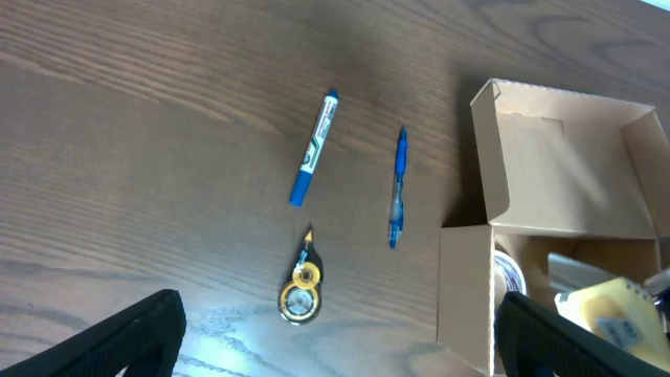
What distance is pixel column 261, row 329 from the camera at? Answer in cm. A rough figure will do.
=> Approximately 36 centimetres
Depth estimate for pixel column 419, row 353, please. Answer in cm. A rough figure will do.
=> Approximately 39 centimetres
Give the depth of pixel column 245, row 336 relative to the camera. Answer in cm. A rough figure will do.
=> Approximately 36 centimetres
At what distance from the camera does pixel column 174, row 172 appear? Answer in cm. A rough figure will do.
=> Approximately 36 centimetres
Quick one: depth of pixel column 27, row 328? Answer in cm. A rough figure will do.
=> Approximately 32 centimetres
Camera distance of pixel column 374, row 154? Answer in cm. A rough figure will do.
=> Approximately 41 centimetres
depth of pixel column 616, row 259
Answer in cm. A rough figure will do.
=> Approximately 37 centimetres
